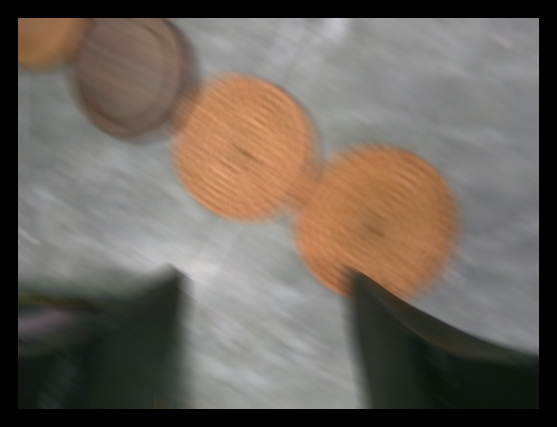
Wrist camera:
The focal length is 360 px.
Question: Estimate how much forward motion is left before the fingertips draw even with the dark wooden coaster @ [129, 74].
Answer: Roughly 16.2 cm ahead of the tips.

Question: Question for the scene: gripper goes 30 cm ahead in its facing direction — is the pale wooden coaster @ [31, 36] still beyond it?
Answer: No

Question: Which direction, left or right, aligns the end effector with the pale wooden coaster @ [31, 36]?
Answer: Left!

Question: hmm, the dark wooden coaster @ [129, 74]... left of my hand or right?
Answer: For the dark wooden coaster @ [129, 74], it's left.

